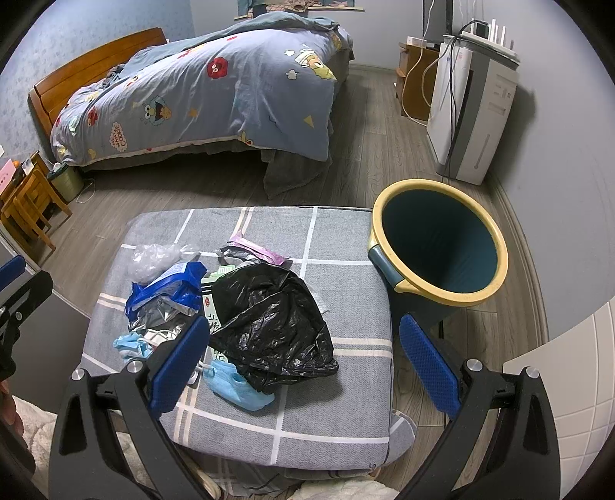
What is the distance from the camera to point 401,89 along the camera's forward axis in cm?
115.2

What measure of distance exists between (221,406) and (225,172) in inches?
34.42

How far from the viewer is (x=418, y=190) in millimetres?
409

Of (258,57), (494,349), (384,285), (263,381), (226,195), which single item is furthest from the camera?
(226,195)

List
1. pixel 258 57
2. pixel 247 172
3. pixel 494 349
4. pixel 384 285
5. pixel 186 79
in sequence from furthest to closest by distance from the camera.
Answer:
pixel 247 172 → pixel 186 79 → pixel 258 57 → pixel 494 349 → pixel 384 285

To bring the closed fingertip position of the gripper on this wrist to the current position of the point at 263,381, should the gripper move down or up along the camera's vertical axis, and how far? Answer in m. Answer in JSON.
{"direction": "down", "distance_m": 0.093}

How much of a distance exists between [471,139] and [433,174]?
23.5 cm

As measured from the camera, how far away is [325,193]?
2.584ft

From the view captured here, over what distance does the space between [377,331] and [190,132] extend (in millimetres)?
804

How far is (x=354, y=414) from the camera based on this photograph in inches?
8.73

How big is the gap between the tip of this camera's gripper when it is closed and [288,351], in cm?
12.3

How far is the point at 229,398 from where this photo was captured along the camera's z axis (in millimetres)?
224

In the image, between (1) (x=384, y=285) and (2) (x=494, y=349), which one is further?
(2) (x=494, y=349)

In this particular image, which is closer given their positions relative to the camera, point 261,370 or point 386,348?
point 261,370

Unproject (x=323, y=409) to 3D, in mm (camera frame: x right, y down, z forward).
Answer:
(22, 183, 229)

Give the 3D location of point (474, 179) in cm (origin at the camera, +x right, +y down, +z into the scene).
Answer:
(73.2, -31.2, 79.3)

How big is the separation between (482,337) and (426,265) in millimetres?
260

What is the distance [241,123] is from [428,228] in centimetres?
56.5

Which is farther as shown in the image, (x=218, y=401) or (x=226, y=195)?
(x=226, y=195)

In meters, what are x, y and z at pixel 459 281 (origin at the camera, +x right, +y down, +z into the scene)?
(0.341, 0.066, 0.438)

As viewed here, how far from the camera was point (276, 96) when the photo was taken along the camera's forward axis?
52.5cm

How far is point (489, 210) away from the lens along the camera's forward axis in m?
0.718

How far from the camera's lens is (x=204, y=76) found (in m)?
0.526

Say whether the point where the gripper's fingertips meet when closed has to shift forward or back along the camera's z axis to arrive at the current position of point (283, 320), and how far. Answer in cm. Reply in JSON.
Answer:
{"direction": "forward", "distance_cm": 10.9}

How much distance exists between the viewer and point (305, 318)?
0.250 meters

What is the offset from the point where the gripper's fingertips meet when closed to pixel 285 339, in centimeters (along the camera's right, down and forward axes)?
(-2.1, 5.4, 10.3)

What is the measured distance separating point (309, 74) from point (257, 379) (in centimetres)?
64.0
